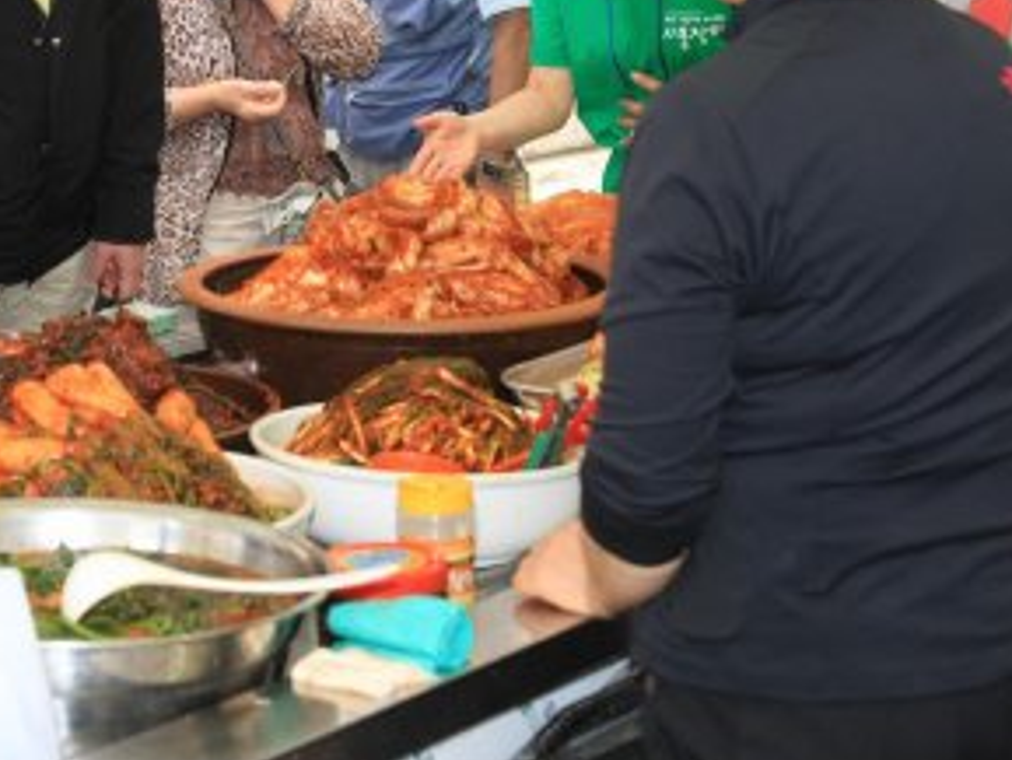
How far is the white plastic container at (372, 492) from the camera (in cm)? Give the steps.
Endpoints: (249, 439), (579, 502)
Real span: about 36.9 cm
Span in pixels = sqrt((579 - 249)^2 + (502 - 439)^2) = 336 px
Focal length: about 2350 px
Depth = focal length * real span / span in pixels = 2350 * 36.9 / 336 = 258.1 cm
